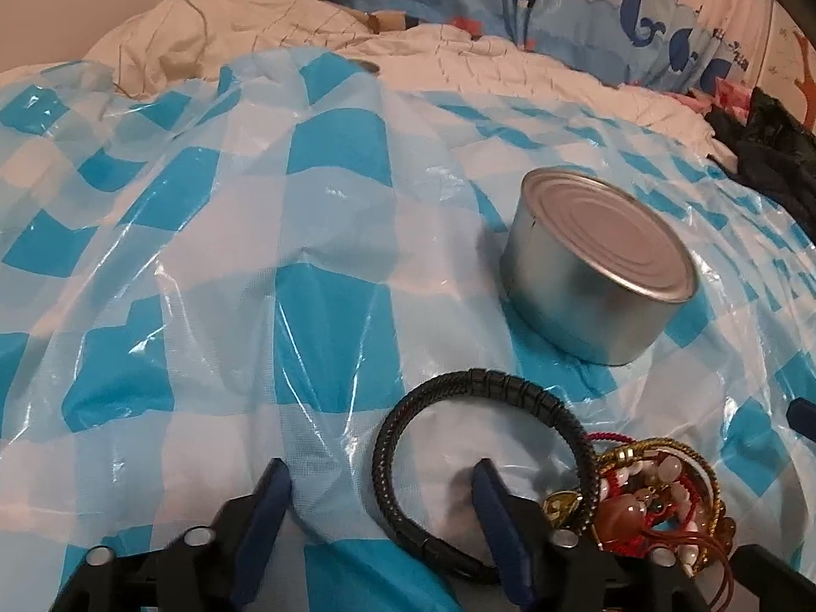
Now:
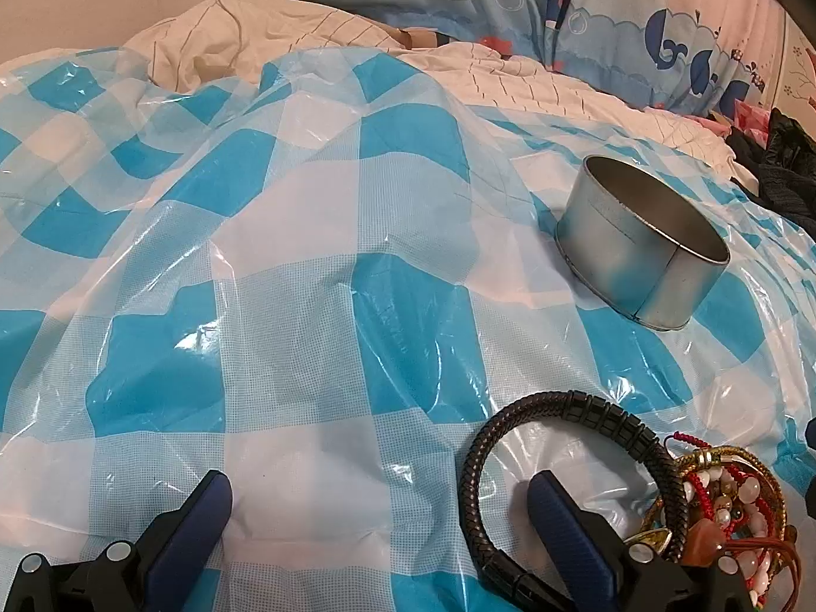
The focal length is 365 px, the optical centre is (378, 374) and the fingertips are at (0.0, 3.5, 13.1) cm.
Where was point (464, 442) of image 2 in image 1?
[376, 426]
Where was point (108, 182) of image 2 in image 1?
[77, 198]
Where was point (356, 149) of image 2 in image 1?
[285, 164]
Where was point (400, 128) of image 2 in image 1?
[328, 136]
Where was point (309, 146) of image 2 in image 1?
[251, 154]
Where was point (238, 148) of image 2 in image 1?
[186, 166]
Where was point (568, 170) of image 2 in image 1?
[516, 154]
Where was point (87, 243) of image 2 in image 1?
[61, 263]
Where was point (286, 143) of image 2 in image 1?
[230, 154]
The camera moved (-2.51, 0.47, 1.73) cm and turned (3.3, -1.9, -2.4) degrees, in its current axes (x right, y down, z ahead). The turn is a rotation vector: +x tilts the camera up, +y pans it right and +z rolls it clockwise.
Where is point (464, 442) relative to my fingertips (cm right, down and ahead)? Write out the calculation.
Same point in image 1: (376, 426)
Lens distortion: small
Without the rotation = (376, 426) rotated by (-3.3, 1.9, 2.4) degrees = (386, 448)
Disparity in x = 386 − 464 = -78 px
Pixels from centre = 386 − 378 = 8 px
Depth = (focal length × move right − pixels from centre × move ahead) ÷ disparity = (365 × (-2.51) − 8 × 1.73) ÷ (-78) = (-916.15 − 13.84) ÷ (-78) = -929.99 ÷ (-78) = 11.9 cm
Right of the camera = (x − centre x) × depth ÷ focal length = (464 − 378) × 11.9 ÷ 365 = 2.8 cm
Down from the camera = (y − centre y) × depth ÷ focal length = (442 − 374) × 11.9 ÷ 365 = 2.2 cm
Offset = (right, down, depth) − fingertips = (2.8, 2.2, 11.9) − (0.0, 3.5, 13.1) = (2.8, -1.3, -1.2) cm
Between the fingers? maybe
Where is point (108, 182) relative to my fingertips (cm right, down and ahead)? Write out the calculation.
Same point in image 1: (77, 198)
Lens distortion: too large to triangulate
Estimated depth ≈ 17.4 cm
Right of the camera ≈ -18.7 cm
Down from the camera ≈ -13.4 cm
Offset = (right, down, depth) − fingertips = (-18.7, -13.4, 17.4) − (0.0, 3.5, 13.1) = (-18.7, -16.9, 4.3) cm
Between the fingers? no
